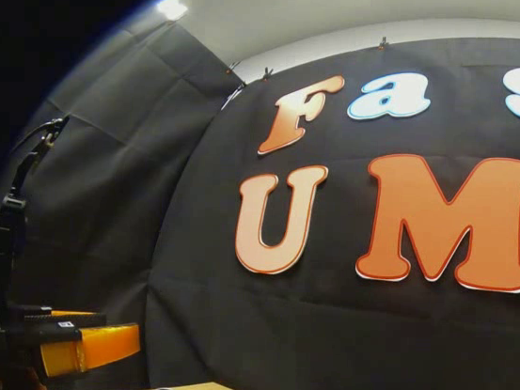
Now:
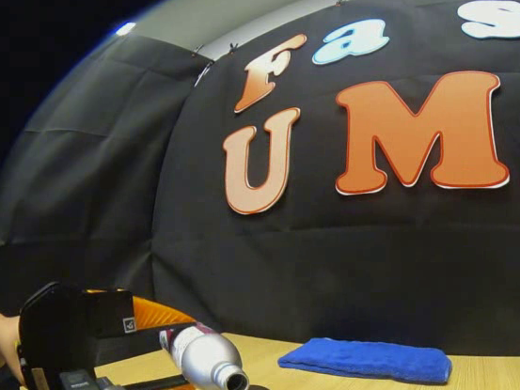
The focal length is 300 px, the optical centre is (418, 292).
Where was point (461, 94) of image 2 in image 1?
[497, 185]
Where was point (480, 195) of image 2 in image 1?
[500, 296]
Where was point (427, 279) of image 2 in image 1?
[435, 370]
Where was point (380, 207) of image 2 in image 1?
[398, 295]
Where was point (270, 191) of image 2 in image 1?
[284, 254]
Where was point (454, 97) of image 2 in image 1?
[490, 188]
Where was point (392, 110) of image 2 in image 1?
[425, 192]
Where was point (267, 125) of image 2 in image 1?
[291, 179]
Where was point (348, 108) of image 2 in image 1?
[379, 180]
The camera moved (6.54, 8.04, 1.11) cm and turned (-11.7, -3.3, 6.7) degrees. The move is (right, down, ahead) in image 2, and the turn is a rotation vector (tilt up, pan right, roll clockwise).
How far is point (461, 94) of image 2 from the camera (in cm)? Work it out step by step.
Match in image 1: (497, 185)
Lens distortion: too large to triangulate
Depth by eye ≈ 48.5 cm
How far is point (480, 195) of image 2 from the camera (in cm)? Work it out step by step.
Match in image 1: (500, 296)
Lens distortion: too large to triangulate
Depth by eye ≈ 53.4 cm
